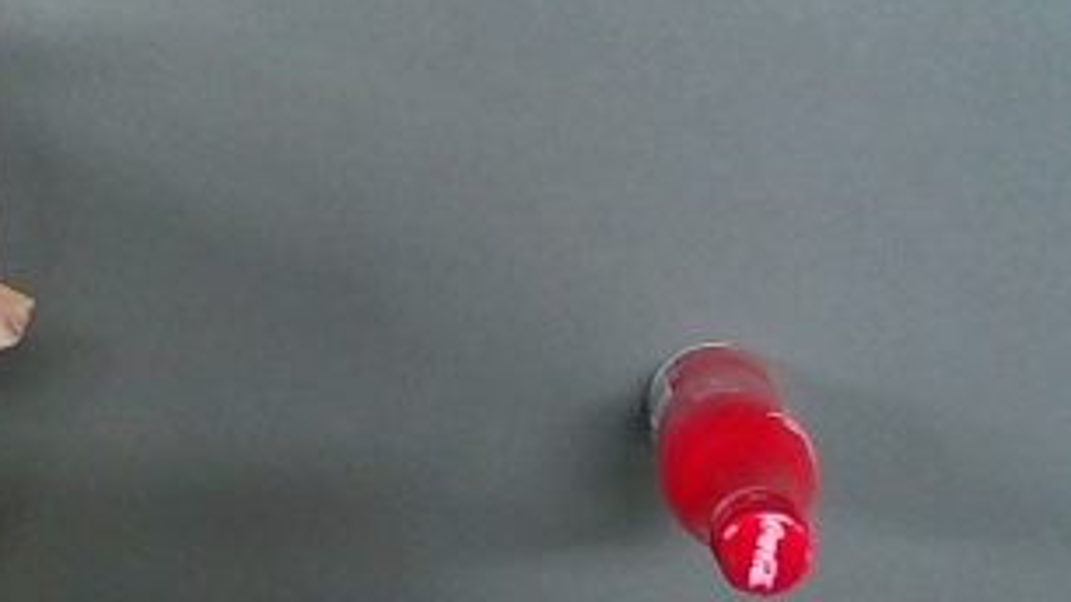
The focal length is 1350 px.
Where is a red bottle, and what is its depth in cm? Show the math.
Position in the image: (736, 467)
Opposite edges: (669, 504), (804, 437)
Apparent span = sqrt((804 - 669)^2 + (504 - 437)^2) = 151 px
Actual span ≈ 5.1 cm
Distance from the camera = focal length * actual span / apparent span = 1350 * 5.1 / 151 = 45.6 cm
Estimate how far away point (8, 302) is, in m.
0.410
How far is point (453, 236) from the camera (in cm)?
56.2
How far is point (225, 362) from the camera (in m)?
0.585
